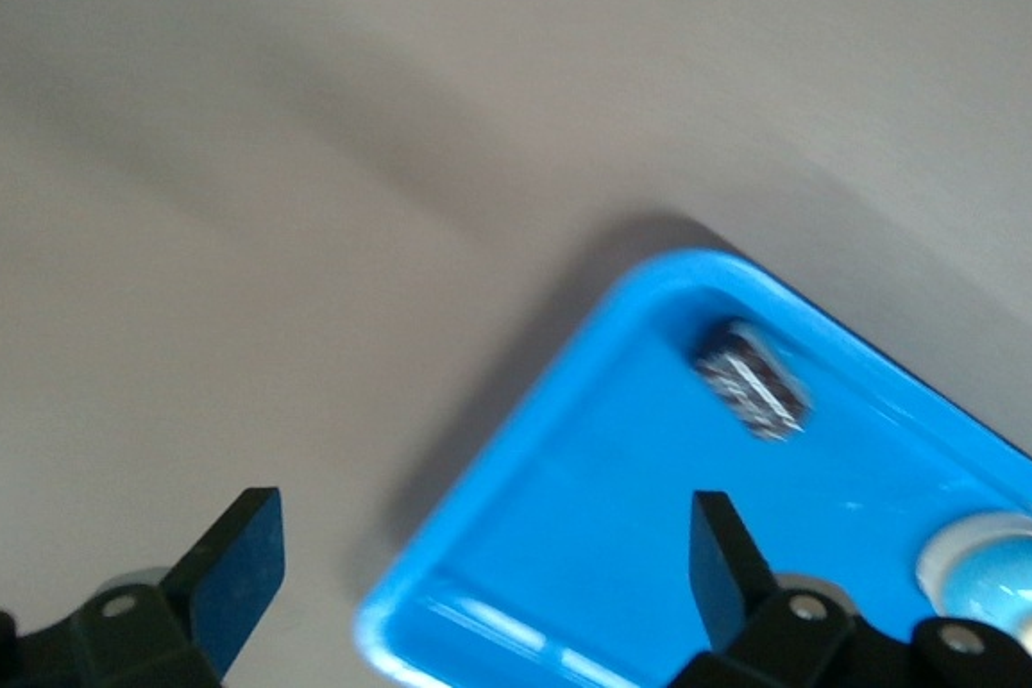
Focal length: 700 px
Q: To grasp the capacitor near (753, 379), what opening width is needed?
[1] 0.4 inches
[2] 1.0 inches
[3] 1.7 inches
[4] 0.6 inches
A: 2
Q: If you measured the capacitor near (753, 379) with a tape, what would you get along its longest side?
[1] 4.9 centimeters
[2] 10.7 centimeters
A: 1
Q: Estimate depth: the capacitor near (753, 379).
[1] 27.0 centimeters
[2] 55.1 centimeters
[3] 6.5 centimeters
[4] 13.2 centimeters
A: 1
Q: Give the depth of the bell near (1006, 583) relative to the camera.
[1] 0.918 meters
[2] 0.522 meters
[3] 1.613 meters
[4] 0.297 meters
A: 4
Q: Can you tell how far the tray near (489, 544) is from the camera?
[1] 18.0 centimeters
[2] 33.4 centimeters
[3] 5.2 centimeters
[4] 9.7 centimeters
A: 2
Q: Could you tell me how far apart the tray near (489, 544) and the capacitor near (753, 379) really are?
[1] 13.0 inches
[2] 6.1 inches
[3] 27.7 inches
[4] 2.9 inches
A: 2
